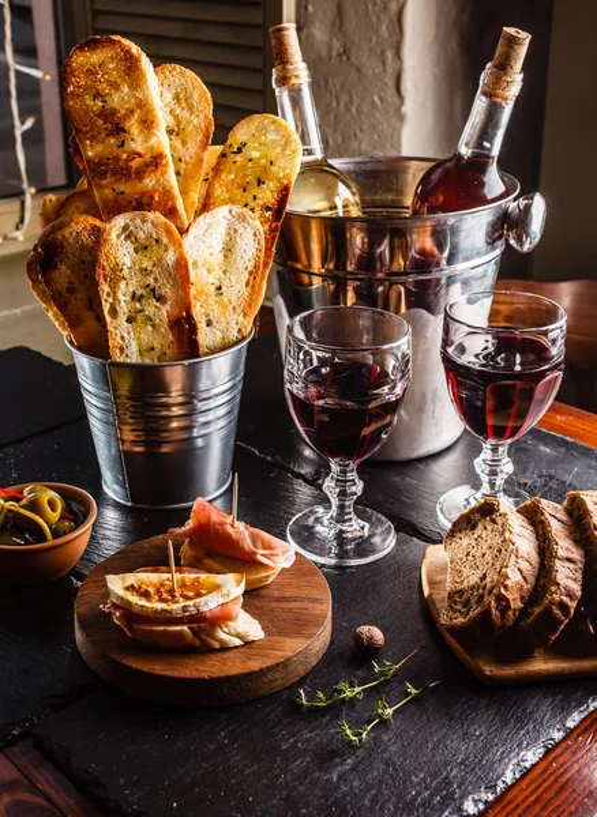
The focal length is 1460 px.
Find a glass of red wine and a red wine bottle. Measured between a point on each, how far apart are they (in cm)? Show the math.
Glass of red wine: at (345, 421), depth ≈ 92.3 cm
Red wine bottle: at (477, 139), depth ≈ 100.3 cm
Gap in the image plane ≈ 21.5 cm
Depth gap = 100.3 − 92.3 = 8.0 cm
Distance = √(gap in the image plane² + depth gap²) = √(21.5² + 8.0²) = 22.9 cm
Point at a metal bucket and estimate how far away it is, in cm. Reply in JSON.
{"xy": [401, 275], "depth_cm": 100.6}
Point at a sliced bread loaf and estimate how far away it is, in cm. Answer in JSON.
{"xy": [552, 572], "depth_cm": 83.8}
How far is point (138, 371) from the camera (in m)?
0.94
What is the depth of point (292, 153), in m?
0.98
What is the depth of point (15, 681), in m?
0.83
